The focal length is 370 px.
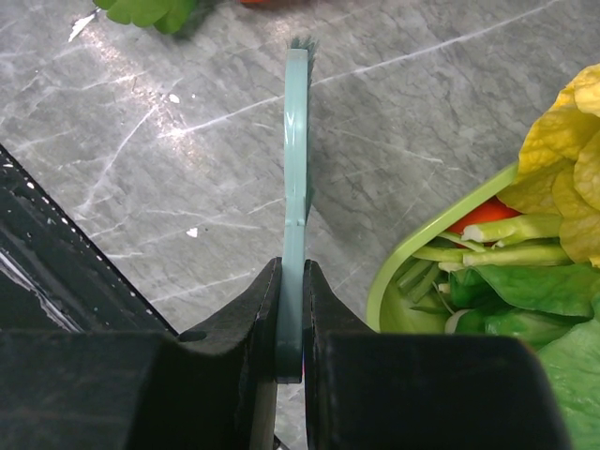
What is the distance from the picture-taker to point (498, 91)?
27.9cm

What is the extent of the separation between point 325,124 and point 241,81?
73 mm

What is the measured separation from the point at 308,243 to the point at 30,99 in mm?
249

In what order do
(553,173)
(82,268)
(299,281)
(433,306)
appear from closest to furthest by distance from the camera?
(299,281)
(553,173)
(433,306)
(82,268)

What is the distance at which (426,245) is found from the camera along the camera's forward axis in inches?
10.29

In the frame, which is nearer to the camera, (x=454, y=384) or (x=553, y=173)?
(x=454, y=384)

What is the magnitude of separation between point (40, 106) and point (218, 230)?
0.560 ft

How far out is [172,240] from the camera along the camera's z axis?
0.307 m

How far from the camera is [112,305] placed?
0.317m

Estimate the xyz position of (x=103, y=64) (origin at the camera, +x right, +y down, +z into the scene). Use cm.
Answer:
(-15.7, -12.3, 28.2)

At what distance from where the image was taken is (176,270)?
1.024 feet

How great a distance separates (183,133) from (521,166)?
0.237 metres

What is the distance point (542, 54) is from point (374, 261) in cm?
20.1

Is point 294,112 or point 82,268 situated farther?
point 82,268

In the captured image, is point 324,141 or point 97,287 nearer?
point 324,141

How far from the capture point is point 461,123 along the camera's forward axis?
28.4cm

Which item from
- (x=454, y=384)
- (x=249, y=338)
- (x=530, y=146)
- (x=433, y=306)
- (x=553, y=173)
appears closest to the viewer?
(x=454, y=384)

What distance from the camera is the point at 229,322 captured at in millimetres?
83

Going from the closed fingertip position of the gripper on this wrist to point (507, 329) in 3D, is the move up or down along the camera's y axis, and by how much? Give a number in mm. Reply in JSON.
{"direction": "down", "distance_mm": 31}

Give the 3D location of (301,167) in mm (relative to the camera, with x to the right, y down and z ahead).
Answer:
(-2, -21, 142)

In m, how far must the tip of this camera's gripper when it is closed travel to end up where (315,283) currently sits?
0.039

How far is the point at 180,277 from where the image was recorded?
0.313m

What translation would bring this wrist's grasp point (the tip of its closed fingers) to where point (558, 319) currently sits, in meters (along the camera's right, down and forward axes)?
(0.115, 0.024, 0.010)

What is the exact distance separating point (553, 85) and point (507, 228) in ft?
0.437

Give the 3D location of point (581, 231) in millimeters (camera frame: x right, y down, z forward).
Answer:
(162, 5, 215)

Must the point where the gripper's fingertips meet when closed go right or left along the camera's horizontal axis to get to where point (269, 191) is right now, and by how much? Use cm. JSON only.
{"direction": "left", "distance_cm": 2.5}

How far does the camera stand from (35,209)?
0.998 ft
